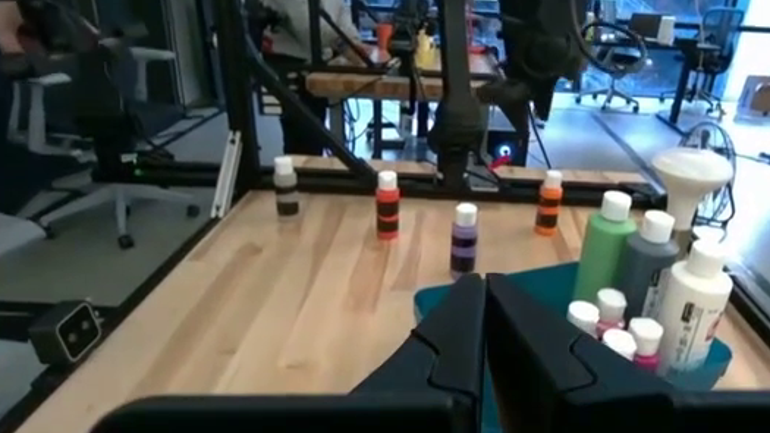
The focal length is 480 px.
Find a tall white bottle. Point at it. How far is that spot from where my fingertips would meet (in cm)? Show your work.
Where the fingertips would meet: pixel (493, 300), depth: about 10.9 cm
Tall white bottle: pixel (700, 285), depth: about 39.1 cm
Ahead = object depth - fingertip depth = 39.1 - 10.9 = 28.2 cm
Right of the fingertips: about 19.8 cm
Down from the fingertips: about 3.7 cm
Distance = sqrt(ahead^2 + right^2 + down^2) = sqrt(28.2^2 + 19.8^2 + 3.7^2) = 34.7 cm
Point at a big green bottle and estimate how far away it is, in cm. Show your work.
Pixel: (612, 226)
Edges: (584, 240), (619, 255)
Size in pixels = sqrt((619 - 584)^2 + (255 - 240)^2) = 38 px
Physical size: about 3.8 cm
Depth = focal length * physical size / size in pixels = 480 * 3.8 / 38 = 48.0 cm
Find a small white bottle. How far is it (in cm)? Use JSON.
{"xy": [583, 310], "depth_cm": 41.1}
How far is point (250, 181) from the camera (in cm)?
82.4
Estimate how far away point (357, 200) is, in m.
0.827
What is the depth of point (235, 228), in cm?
71.9
